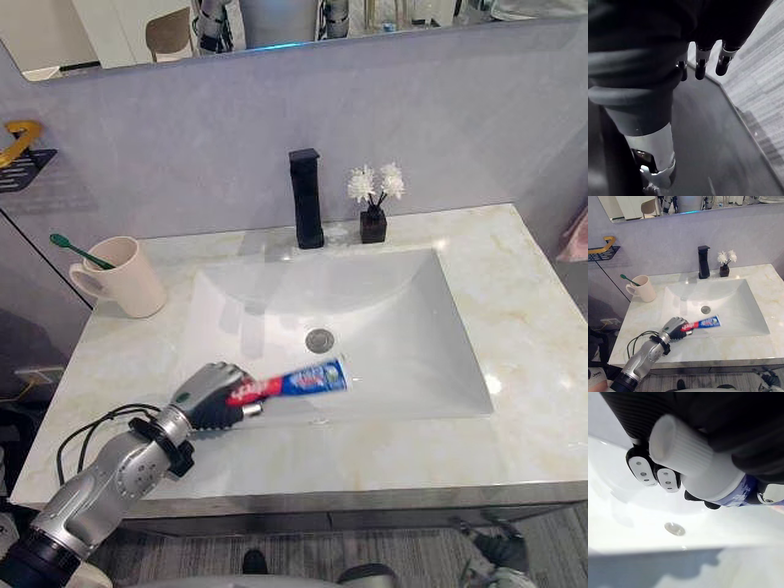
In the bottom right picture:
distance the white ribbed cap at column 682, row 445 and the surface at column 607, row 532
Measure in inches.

5.0 inches

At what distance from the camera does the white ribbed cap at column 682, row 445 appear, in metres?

0.060 metres

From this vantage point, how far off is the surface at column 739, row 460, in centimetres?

5.9 centimetres

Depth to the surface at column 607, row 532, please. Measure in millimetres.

134 millimetres

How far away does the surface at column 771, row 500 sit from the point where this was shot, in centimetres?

9.1 centimetres

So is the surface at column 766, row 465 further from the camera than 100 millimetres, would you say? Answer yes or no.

No

